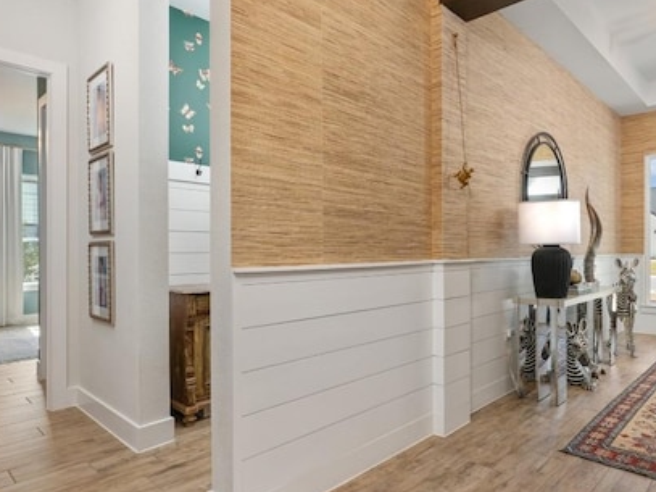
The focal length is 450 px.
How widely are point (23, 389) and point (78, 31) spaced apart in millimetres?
2831

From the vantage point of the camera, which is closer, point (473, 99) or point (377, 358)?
point (377, 358)

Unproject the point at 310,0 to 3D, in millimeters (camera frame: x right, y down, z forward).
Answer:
(-65, -1091, 2023)

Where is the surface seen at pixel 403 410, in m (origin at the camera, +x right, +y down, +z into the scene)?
(0.43, 0.90, 2.40)

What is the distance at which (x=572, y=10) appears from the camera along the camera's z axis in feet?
10.9

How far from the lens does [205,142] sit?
371cm

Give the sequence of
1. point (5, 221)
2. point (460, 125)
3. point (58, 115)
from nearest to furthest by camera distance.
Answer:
1. point (460, 125)
2. point (58, 115)
3. point (5, 221)

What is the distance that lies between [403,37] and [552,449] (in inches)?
94.8

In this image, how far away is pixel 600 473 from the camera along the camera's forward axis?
6.52ft

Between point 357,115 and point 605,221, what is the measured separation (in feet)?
14.2

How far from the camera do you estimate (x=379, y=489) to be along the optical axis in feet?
6.58

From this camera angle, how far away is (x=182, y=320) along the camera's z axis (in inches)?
117

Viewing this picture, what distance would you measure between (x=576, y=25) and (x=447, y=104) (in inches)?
68.2

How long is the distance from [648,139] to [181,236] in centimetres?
571

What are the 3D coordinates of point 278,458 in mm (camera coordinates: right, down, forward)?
(-191, 870, 1861)

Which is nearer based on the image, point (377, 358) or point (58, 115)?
point (377, 358)

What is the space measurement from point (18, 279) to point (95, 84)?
18.5 ft

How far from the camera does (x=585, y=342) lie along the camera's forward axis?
3.29 m

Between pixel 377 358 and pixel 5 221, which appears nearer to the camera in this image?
pixel 377 358

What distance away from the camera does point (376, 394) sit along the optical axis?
225 centimetres

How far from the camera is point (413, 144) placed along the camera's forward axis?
98.6 inches

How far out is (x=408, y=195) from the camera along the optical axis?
2459 mm

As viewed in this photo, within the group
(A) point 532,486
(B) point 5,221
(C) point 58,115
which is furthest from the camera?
(B) point 5,221
